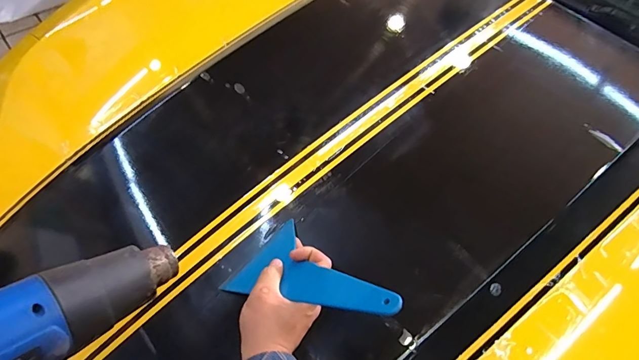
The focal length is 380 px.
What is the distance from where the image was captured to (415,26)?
248.7cm

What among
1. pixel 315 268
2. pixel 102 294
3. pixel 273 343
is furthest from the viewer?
pixel 315 268

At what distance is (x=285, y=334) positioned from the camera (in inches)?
16.35

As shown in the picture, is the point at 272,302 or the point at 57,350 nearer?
the point at 57,350

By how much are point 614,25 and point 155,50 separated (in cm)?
127.9

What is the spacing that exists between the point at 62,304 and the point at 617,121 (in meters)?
0.835

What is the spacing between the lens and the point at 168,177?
1.288m

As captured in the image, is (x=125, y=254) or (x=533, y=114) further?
(x=533, y=114)

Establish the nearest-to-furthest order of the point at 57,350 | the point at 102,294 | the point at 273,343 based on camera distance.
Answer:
the point at 57,350 → the point at 102,294 → the point at 273,343

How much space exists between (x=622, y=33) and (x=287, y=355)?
94.9cm

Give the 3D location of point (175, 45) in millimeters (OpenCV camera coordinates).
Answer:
(-492, -457, 1301)

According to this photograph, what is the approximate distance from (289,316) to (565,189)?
551 millimetres

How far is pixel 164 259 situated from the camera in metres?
0.358

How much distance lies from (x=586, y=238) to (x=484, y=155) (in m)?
0.214

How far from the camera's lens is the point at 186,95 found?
1.229m

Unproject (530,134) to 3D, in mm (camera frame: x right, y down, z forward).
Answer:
(412, -89, 744)

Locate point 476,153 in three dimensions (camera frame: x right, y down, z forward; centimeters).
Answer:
(29.5, -4.9, 71.8)

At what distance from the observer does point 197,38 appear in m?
1.326

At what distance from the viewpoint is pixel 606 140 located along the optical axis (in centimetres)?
63.0

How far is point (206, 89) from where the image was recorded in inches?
48.04

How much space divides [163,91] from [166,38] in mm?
643

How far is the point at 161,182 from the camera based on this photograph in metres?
1.297

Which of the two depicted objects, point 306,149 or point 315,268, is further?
point 306,149
